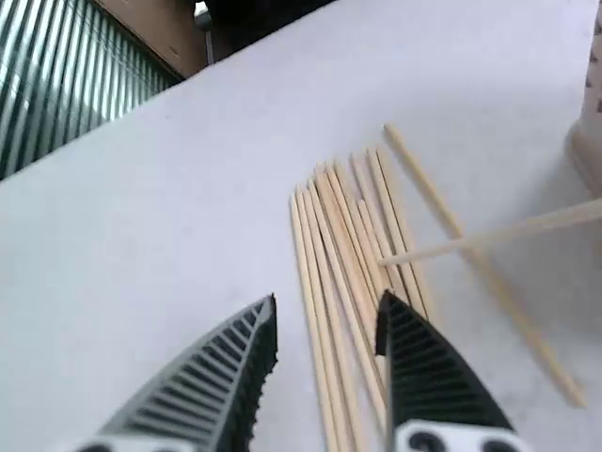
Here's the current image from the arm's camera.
Relative to the camera, the surface at (215, 231) sits at a depth of 30.6 centimeters.
The direct distance between the surface at (440, 170) and the surface at (226, 271) works out to 15.1 centimeters.
The camera depth at the surface at (342, 31) is 33.2 centimeters.
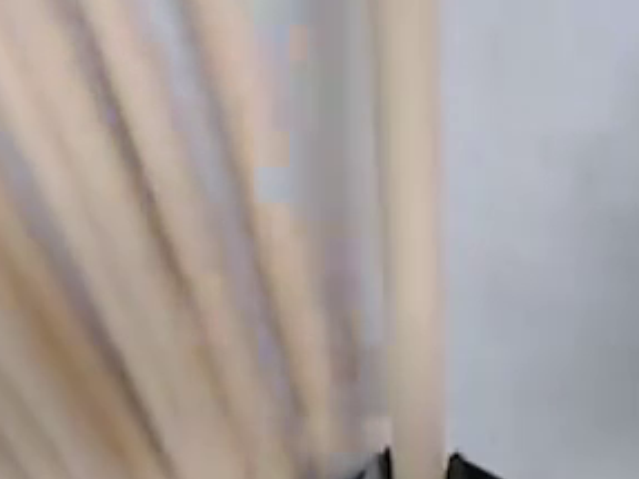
Relative to the camera, the surface at (579, 466) sits at a depth of 14.5 centimeters.
The direct distance between the surface at (205, 183) and the surface at (586, 366) works out to 5.8 centimeters.
The camera depth at the surface at (205, 183) is 13.1 centimeters.
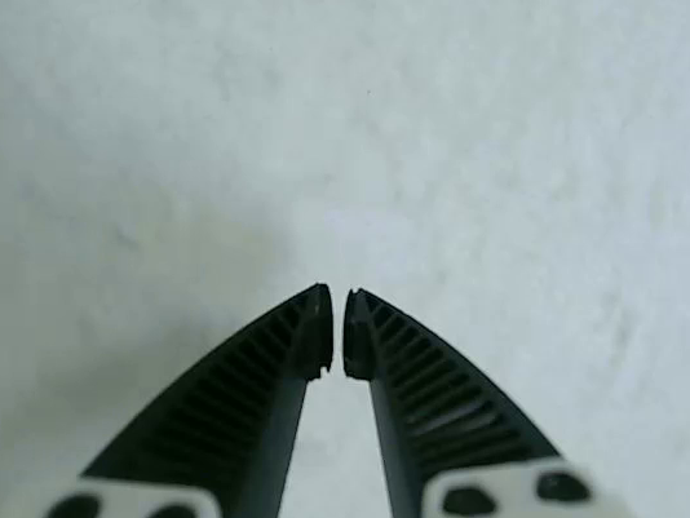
Relative to the camera, the surface at (25, 277) sits at a depth of 13.5 centimeters.
The direct distance between the surface at (162, 342) and the surface at (296, 217) works out to 4.6 centimeters.
The camera depth at the surface at (658, 1) is 21.1 centimeters.
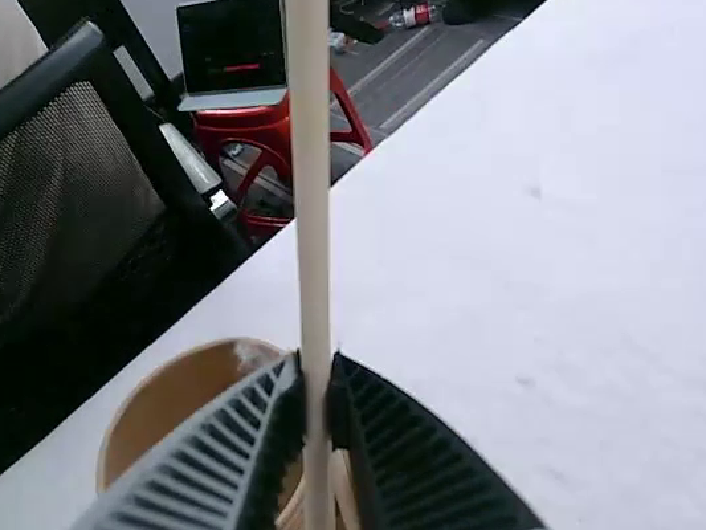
Relative to the camera, the surface at (633, 516) sits at a depth of 29.2 centimeters.
The direct distance between the surface at (368, 96) and the surface at (633, 516) works out to 156.5 centimeters.
The camera depth at the surface at (368, 96) is 173.3 centimeters.
